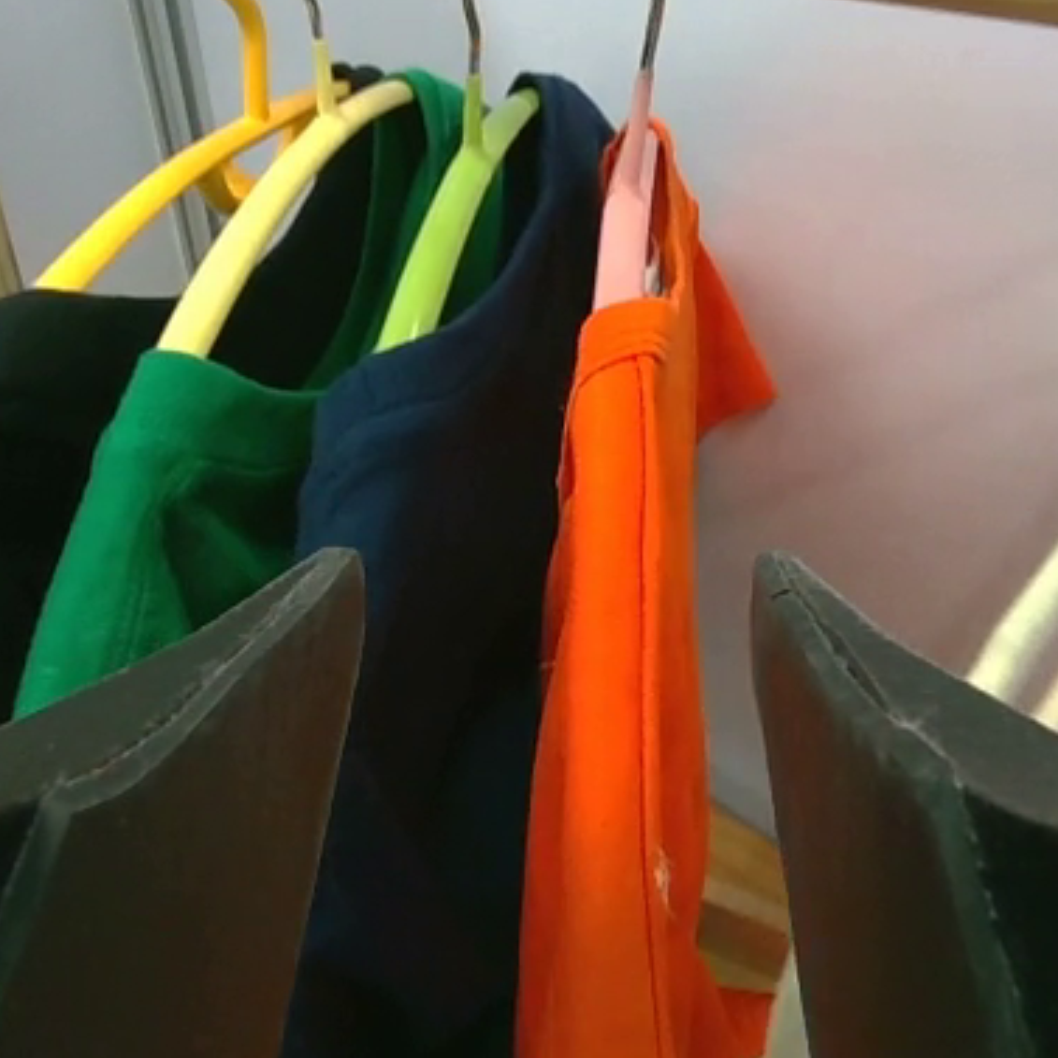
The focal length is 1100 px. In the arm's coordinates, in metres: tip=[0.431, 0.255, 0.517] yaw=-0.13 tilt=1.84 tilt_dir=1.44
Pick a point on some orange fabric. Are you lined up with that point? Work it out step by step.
Orange fabric: at (624, 1025)
Spot straight below the gripper: (550, 833)
Offset right in the picture ~ 0.012 m
Offset up in the picture ~ -0.025 m
Picture right, in the arm's axes = (cos(yaw), sin(yaw)) = (cos(-0.13), sin(-0.13)) = (0.992, -0.130)
Picture up, in the arm's axes = (-sin(yaw), cos(yaw)) = (0.130, 0.992)
Move = offset right * picture right + offset up * picture up = 0.012 * (0.992, -0.130) + (-0.025) * (0.130, 0.992) = (0.009, -0.026) m
Goal = tip + move = (0.431, 0.255) + (0.009, -0.026) = (0.440, 0.229) m
Distance to move = sqrt(0.009**2 + (-0.026)**2) = 0.028 m
Lined up (within 0.02 m)? 0.028 >= 0.02, so no
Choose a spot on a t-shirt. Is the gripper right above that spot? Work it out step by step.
T-shirt: at (436, 436)
Spot straight below the gripper: (550, 833)
Offset right in the picture ~ -0.026 m
Offset up in the picture ~ 0.077 m
Picture right, in the arm's axes = (cos(yaw), sin(yaw)) = (cos(-0.13), sin(-0.13)) = (0.992, -0.130)
Picture up, in the arm's axes = (-sin(yaw), cos(yaw)) = (0.130, 0.992)
Move = offset right * picture right + offset up * picture up = -0.026 * (0.992, -0.130) + 0.077 * (0.130, 0.992) = (-0.016, 0.080) m
Goal = tip + move = (0.431, 0.255) + (-0.016, 0.080) = (0.415, 0.335) m
Distance to move = sqrt((-0.016)**2 + 0.080**2) = 0.082 m
Lined up (within 0.02 m)? 0.082 >= 0.02, so no
